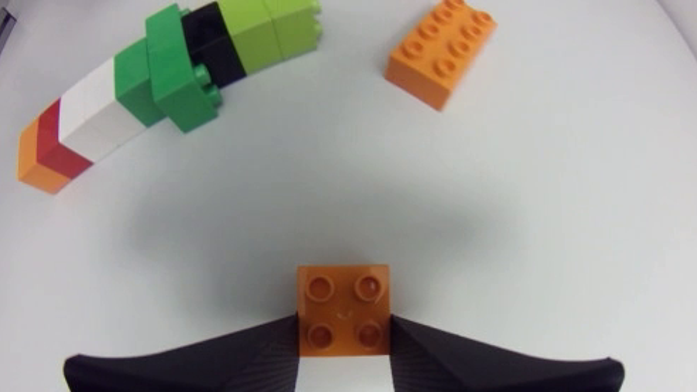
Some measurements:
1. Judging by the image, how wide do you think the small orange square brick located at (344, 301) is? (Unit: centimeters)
roughly 3.2 cm
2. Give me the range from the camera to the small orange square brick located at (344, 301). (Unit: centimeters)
roughly 11.0 cm
